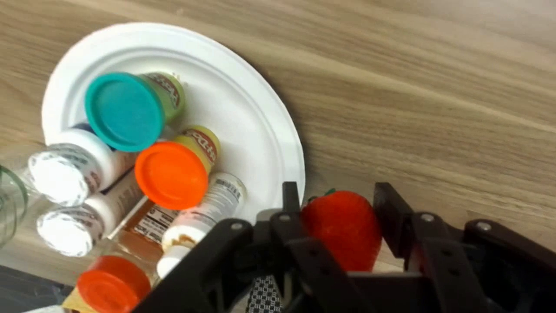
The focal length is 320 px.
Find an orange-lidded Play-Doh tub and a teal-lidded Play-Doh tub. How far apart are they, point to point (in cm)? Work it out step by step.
Orange-lidded Play-Doh tub: pixel (172, 176), depth: about 21.6 cm
Teal-lidded Play-Doh tub: pixel (124, 112), depth: about 20.3 cm
Gap across the image: about 4.9 cm
Depth gap = 21.6 - 20.3 = 1.3 cm
Total distance = sqrt(gap across the image^2 + depth gap^2) = sqrt(4.9^2 + 1.3^2) = 5.1 cm
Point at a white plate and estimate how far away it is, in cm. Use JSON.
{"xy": [247, 113], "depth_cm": 24.4}
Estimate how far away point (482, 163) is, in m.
0.24
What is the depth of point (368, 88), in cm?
22.5
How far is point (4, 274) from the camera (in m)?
0.41
